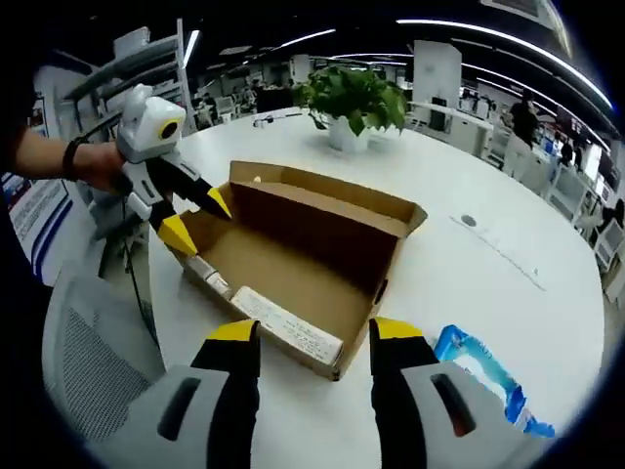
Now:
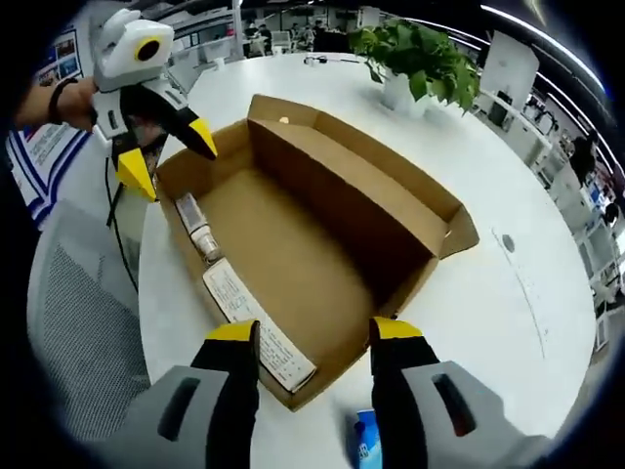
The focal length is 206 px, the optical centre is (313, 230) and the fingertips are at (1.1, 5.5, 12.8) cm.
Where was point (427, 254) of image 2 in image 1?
[393, 240]
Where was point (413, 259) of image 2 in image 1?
[385, 248]
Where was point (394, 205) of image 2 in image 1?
[362, 217]
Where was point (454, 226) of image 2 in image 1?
[412, 221]
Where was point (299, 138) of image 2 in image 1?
[276, 189]
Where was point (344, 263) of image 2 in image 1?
[334, 277]
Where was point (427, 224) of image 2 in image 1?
[389, 223]
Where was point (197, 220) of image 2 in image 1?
[207, 270]
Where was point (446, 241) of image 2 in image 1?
[408, 230]
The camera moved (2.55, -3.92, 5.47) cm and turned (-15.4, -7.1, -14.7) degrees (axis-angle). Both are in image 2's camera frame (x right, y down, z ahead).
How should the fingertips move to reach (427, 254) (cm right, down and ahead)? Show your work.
Same point in image 1: (393, 240)
Lens distortion: large, but it mostly cancels out here
With the camera's turn undone = (393, 240) rotated by (15.4, 7.1, 14.7) degrees = (427, 209)
Disparity in y = 209 - 254 = -45 px
Pixels from centre = 209 - 230 = -21 px
Depth = (focal length × move down - pixels from centre × move ahead) / disparity = (206 × (-3.92) - (-21) × 5.47) / (-45) = (-807.52 - (-114.87)) / (-45) = -692.65 / (-45) = 15.4 cm
Right of the camera ≈ 9.6 cm
Down from the camera ≈ 2.0 cm
Offset = (right, down, depth) - fingertips = (9.6, 2.0, 15.4) - (1.1, 5.5, 12.8) = (8.5, -3.5, 2.6) cm
Between the fingers? no
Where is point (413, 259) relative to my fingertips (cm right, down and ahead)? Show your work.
Same point in image 1: (385, 248)
Lens distortion: small
With the camera's turn undone = (385, 248) rotated by (15.4, 7.1, 14.7) degrees = (415, 214)
Disparity in y = 214 - 259 = -45 px
Pixels from centre = 214 - 230 = -16 px
Depth = (focal length × move down - pixels from centre × move ahead) / disparity = (206 × (-3.92) - (-16) × 5.47) / (-45) = (-807.52 - (-87.52)) / (-45) = -720 / (-45) = 16.0 cm
Right of the camera ≈ 8.5 cm
Down from the camera ≈ 2.4 cm
Offset = (right, down, depth) - fingertips = (8.5, 2.4, 16.0) - (1.1, 5.5, 12.8) = (7.4, -3.1, 3.2) cm
Between the fingers? no
